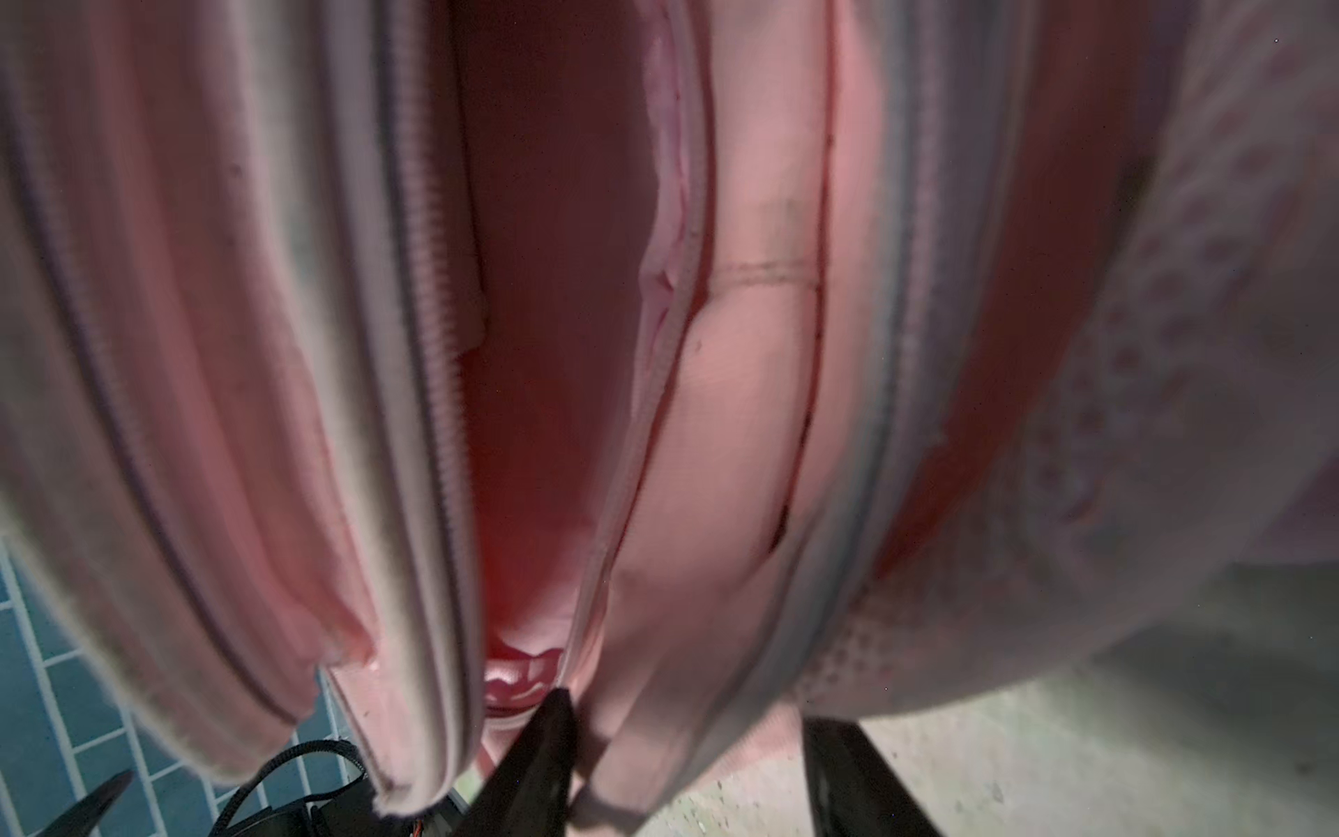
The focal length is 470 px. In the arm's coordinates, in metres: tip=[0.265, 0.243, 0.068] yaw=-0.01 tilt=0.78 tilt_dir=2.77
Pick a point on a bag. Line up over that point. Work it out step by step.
Bag: pixel (708, 347)
Spot straight below the gripper: (676, 707)
Error right in the image: about 0.010 m
Error up in the image: about 0.067 m
Image right, in the arm's axes = (cos(yaw), sin(yaw)) = (cos(-0.01), sin(-0.01)) = (1.000, -0.010)
Image up, in the arm's axes = (-sin(yaw), cos(yaw)) = (0.010, 1.000)
Move = error right * image right + error up * image up = 0.010 * (1.000, -0.010) + 0.067 * (0.010, 1.000) = (0.011, 0.067) m
New position = tip + move = (0.265, 0.243) + (0.011, 0.067) = (0.276, 0.310) m
Length of the move = sqrt(0.011^2 + 0.067^2) = 0.068 m
Already lined up (within 0.02 m)? 0.068 >= 0.02, so no
